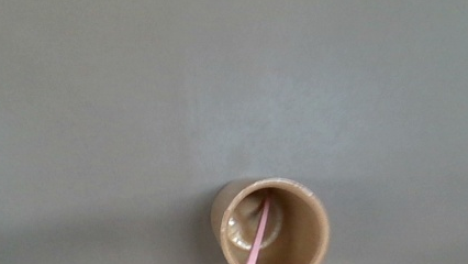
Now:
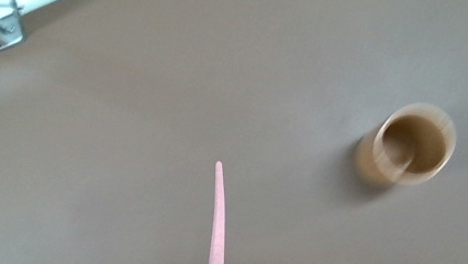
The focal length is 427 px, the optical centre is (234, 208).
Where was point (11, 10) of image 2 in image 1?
out of view
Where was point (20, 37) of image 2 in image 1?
out of view
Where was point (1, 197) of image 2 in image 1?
out of view
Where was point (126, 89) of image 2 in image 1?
out of view
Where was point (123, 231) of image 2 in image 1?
out of view
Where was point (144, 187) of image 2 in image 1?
out of view
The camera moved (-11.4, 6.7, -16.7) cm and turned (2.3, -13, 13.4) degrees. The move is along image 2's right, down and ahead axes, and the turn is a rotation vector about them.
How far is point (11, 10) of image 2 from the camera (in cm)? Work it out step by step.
In image 1: out of view, so can't triangulate
Estimated depth ≈ 63.6 cm
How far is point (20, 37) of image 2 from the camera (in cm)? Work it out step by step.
In image 1: out of view, so can't triangulate
Estimated depth ≈ 63.3 cm
